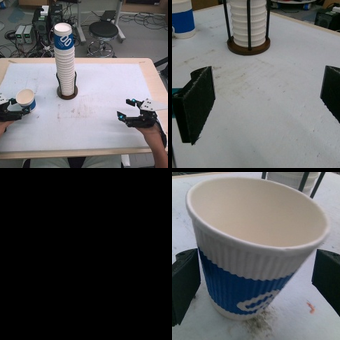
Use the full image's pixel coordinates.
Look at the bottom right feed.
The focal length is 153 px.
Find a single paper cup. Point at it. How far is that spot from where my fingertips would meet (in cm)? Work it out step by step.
Where the fingertips would meet: at (255, 265), depth ≈ 11.4 cm
Single paper cup: at (252, 259), depth ≈ 6.7 cm
Forward = object depth − fingertip depth = 6.7 − 11.4 = -4.7 cm
Right of the fingertips ≈ -0.5 cm
Down from the fingertips ≈ -0.6 cm
Distance = √(forward² + right² + down²) = √((-4.7)² + (-0.5)² + (-0.6)²) = 4.8 cm
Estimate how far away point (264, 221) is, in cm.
12.7
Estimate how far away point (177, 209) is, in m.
0.24
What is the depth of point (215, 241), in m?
0.07
